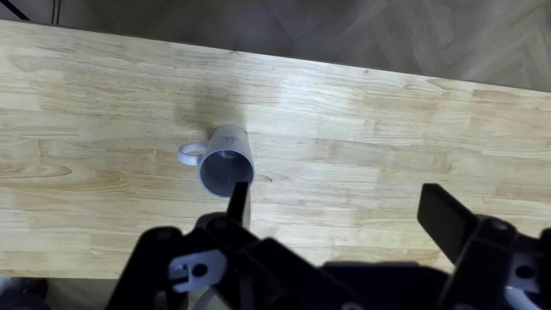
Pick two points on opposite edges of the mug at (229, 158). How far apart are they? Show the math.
Actual span: about 8.8 cm
Edges: (198, 175), (250, 148)
Span in the image = sqrt((250 - 198)^2 + (175 - 148)^2) = 59 px
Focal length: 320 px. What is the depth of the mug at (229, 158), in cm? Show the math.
Distance from the camera = focal length * actual span / span in the image = 320 * 8.8 / 59 = 47.7 cm
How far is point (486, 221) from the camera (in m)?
0.117
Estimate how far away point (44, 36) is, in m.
0.484
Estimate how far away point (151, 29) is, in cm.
118.3
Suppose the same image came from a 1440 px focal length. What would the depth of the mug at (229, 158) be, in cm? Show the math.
Distance from the camera = focal length * actual span / span in the image = 1440 * 8.8 / 59 = 214.8 cm
